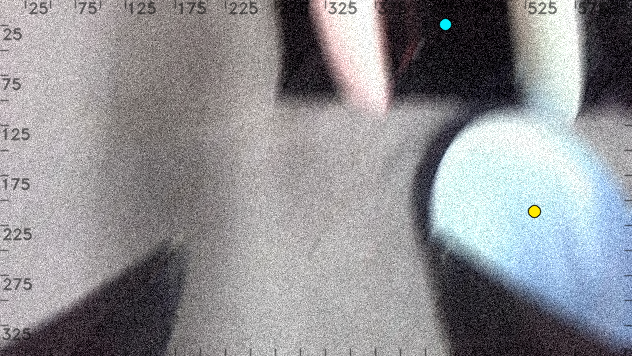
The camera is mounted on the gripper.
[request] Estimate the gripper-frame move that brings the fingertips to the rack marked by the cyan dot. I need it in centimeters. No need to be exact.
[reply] Right: 12cm, then up: 2cm, then forward: 32cm.
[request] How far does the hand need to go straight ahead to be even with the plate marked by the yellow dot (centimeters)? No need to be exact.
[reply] 24cm.
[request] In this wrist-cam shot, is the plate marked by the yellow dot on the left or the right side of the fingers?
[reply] Right.
